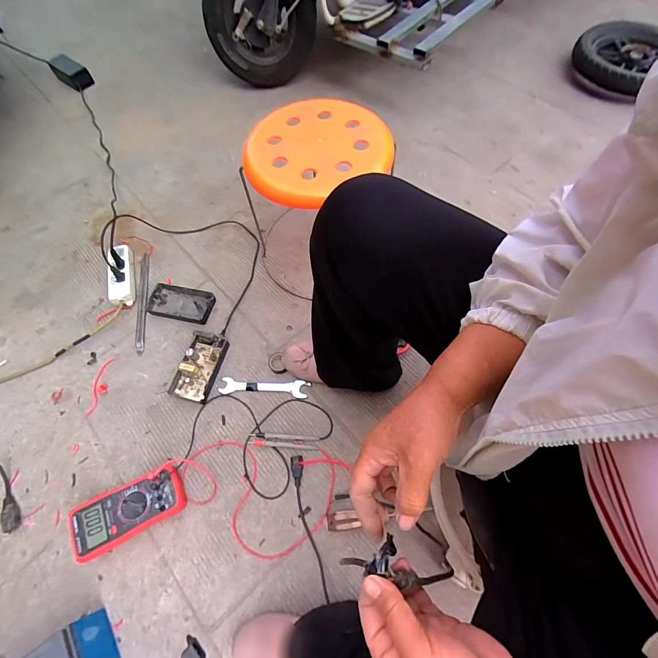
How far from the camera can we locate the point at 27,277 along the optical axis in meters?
0.894

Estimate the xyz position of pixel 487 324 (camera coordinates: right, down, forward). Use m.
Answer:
(0.141, -0.004, 0.303)

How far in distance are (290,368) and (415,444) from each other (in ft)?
1.523

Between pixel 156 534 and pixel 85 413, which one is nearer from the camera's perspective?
pixel 156 534

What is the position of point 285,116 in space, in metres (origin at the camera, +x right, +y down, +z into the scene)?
(-0.084, -0.413, 0.659)

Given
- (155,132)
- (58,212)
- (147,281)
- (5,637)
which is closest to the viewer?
(5,637)

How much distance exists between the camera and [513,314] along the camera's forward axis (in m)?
0.294

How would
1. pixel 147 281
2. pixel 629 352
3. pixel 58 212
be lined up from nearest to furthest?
pixel 629 352 → pixel 147 281 → pixel 58 212

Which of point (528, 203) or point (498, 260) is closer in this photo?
point (498, 260)

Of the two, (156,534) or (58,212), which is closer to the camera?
(156,534)

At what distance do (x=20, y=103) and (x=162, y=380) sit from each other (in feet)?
4.202

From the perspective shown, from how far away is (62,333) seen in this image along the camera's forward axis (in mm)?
812

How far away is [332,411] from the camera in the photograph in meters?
0.704

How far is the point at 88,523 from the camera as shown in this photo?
1.958 feet

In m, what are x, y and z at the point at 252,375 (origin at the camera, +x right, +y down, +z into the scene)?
(-0.167, 0.103, 0.746)

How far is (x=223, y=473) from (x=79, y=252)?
72.7cm

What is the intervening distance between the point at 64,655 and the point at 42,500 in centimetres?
28.2

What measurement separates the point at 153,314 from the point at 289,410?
403 millimetres

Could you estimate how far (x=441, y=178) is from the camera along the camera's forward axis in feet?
3.157

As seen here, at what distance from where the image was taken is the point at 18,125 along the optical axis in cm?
117.6

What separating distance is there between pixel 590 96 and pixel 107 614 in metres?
1.766

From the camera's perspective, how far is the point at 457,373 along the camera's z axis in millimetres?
293

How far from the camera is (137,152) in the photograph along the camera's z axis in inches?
41.85
